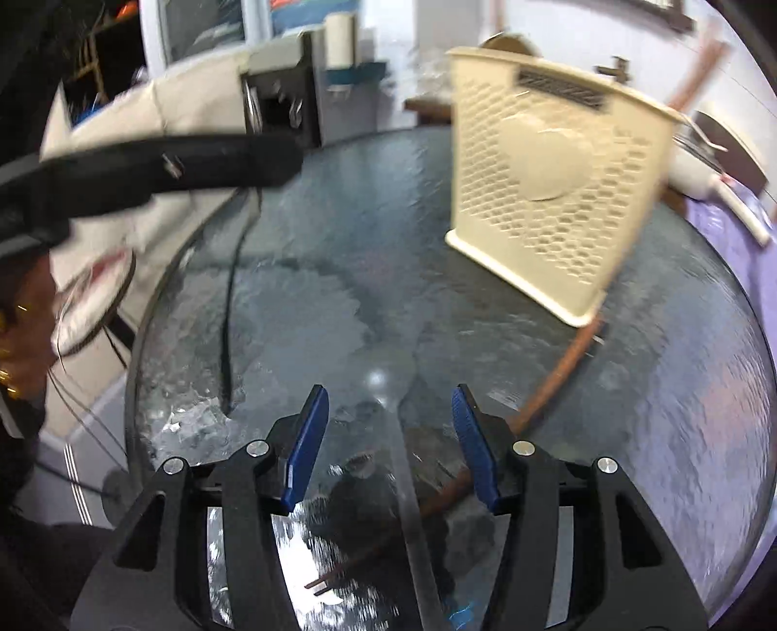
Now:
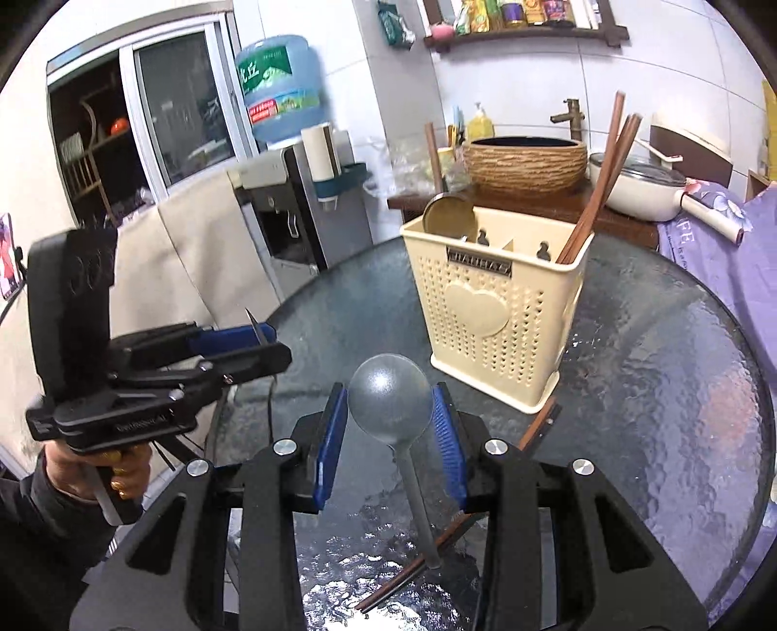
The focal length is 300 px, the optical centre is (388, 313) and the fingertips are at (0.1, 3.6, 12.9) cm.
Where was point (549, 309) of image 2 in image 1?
[647, 169]
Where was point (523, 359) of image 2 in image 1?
[591, 241]
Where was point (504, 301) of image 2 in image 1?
[585, 146]
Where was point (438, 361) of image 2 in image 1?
[459, 238]
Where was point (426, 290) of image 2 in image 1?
[470, 128]
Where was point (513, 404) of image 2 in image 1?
[553, 309]
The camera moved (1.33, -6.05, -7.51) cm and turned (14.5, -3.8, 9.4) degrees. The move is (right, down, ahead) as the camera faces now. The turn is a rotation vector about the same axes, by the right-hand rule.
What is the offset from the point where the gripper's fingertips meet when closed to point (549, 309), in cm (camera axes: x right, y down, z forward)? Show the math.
Same point in image 1: (647, 169)
Lens distortion: too large to triangulate
Depth by eye ≈ 16.9 cm
Right of the camera ≈ 10.1 cm
Down from the camera ≈ -0.3 cm
Offset = (right, down, depth) − fingertips = (10.1, -0.3, 16.9) − (0.1, 3.6, 12.9) = (10.0, -3.9, 4.0) cm
Between the fingers? no
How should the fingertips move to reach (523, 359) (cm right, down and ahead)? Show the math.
Same point in image 1: (591, 241)
Lens distortion: too large to triangulate
Depth by eye ≈ 21.3 cm
Right of the camera ≈ 10.4 cm
Down from the camera ≈ 3.5 cm
Offset = (right, down, depth) − fingertips = (10.4, 3.5, 21.3) − (0.1, 3.6, 12.9) = (10.3, -0.1, 8.4) cm
Between the fingers? no
